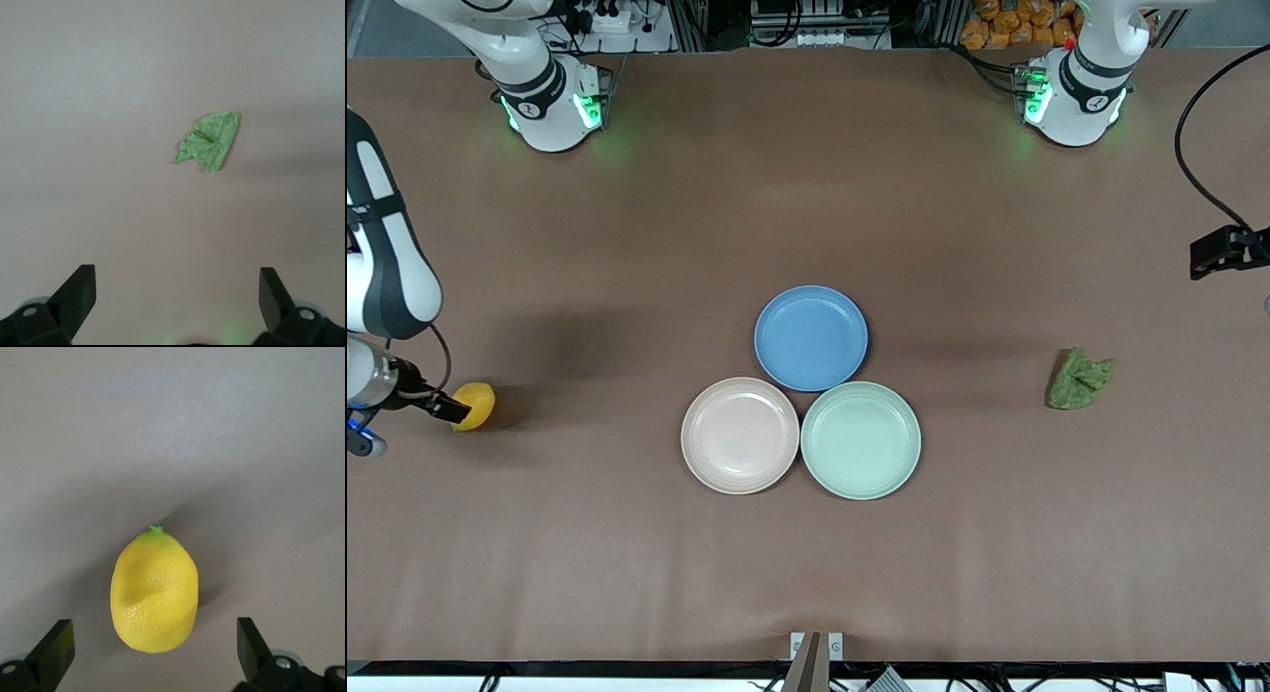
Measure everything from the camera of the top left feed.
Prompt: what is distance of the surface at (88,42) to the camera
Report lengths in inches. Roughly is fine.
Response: 20

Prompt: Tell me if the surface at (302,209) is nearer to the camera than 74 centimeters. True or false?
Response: true

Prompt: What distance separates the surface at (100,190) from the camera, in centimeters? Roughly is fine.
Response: 57

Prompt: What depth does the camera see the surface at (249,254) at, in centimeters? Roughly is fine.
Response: 57

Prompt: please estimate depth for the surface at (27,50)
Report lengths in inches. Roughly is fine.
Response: 20

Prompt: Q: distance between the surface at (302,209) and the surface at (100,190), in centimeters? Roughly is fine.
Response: 40

